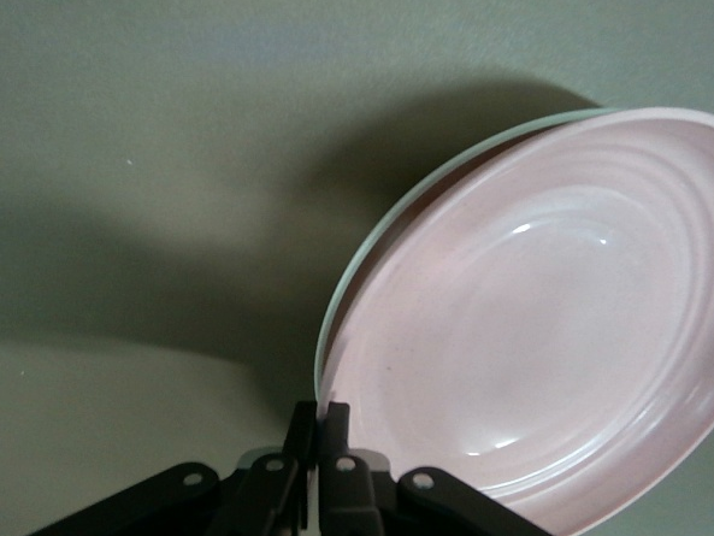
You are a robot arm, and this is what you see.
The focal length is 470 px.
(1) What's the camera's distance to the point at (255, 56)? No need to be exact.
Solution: around 6 in
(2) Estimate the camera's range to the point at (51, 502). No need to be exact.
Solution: around 8 in
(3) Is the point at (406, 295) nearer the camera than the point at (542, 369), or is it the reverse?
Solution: the point at (406, 295)
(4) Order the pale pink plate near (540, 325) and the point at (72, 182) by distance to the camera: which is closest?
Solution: the point at (72, 182)
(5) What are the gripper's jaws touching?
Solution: The rims of the stacked plates
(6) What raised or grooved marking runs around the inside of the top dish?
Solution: Concentric rings
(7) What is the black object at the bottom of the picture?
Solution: It is the robot's gripper, with two dark jaws close together.
